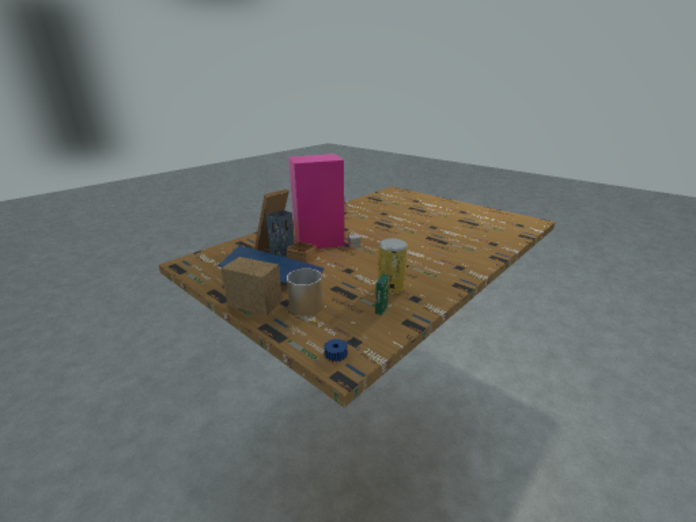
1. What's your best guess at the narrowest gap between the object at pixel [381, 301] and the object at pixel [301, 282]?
4.7 in
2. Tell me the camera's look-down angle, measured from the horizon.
26°
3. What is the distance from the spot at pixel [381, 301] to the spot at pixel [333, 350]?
6.7 in
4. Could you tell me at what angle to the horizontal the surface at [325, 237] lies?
90°
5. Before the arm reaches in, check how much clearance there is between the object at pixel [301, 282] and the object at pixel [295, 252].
6.8 in
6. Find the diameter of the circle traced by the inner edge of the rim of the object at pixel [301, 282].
2.9 in
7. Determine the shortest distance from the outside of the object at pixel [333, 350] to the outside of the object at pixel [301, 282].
4.6 in
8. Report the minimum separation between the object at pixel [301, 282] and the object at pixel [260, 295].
0.9 in
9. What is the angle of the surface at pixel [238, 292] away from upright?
0°
